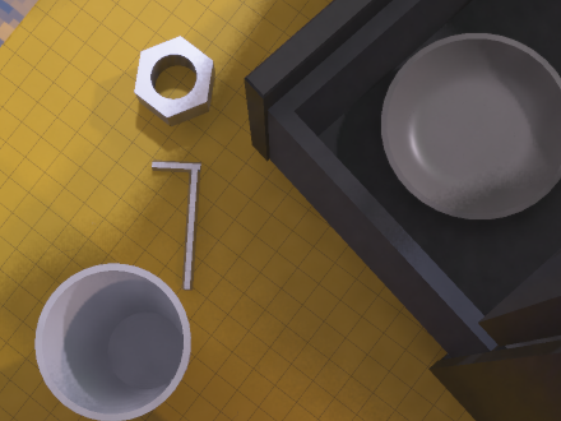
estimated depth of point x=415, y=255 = 449 millimeters
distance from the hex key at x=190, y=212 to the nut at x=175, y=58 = 83 millimeters
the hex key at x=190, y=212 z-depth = 557 millimeters
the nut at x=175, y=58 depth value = 562 millimeters
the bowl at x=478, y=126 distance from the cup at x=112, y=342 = 220 millimeters
